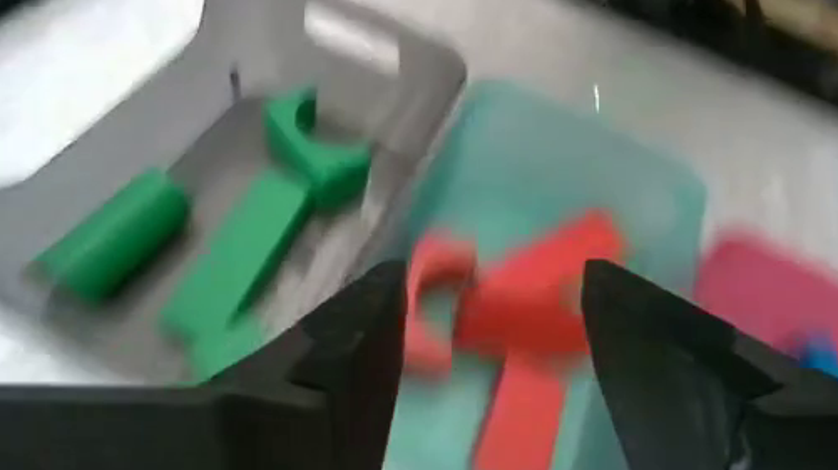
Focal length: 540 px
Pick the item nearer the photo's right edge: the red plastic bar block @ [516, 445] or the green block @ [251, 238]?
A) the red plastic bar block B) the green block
A
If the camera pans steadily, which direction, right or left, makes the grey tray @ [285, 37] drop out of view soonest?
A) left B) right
B
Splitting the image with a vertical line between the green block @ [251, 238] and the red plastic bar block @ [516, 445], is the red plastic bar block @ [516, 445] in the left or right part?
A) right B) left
A
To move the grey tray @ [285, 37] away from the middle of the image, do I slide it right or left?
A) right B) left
B
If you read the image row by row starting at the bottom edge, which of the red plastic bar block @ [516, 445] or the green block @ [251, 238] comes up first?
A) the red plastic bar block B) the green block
A
